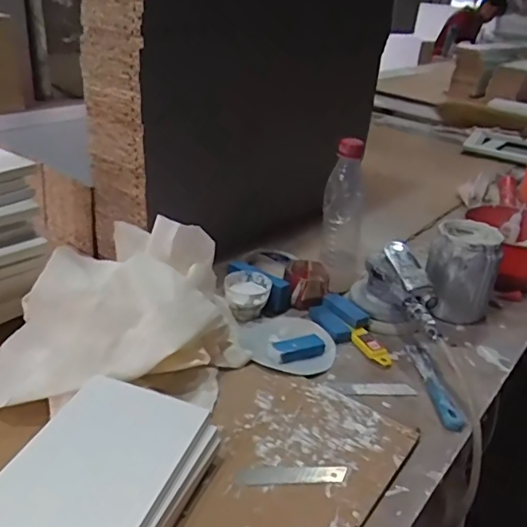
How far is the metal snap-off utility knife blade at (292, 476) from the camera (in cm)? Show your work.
Endpoints: (238, 476), (345, 476)
Physical size ~ 9.7 cm
Size in the image = 345 - 238 = 107 px
Focal length ~ 520 px
Distance from the camera = focal length * physical size / size in the image = 520 * 9.7 / 107 = 47.1 cm
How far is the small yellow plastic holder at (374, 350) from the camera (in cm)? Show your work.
Endpoints: (352, 329), (390, 366)
Physical size ~ 6.5 cm
Size in the image = sqrt((390 - 352)**2 + (366 - 329)**2) = 53 px
Distance from the camera = focal length * physical size / size in the image = 520 * 6.5 / 53 = 63.8 cm
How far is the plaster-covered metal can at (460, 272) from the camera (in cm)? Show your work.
Endpoints: (464, 219), (464, 325)
Physical size ~ 14.7 cm
Size in the image = 325 - 219 = 106 px
Distance from the camera = focal length * physical size / size in the image = 520 * 14.7 / 106 = 72.1 cm
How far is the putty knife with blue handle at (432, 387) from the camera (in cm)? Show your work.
Endpoints: (415, 344), (459, 431)
Physical size ~ 11.1 cm
Size in the image = sqrt((459 - 415)**2 + (431 - 344)**2) = 97 px
Distance from the camera = focal length * physical size / size in the image = 520 * 11.1 / 97 = 59.5 cm
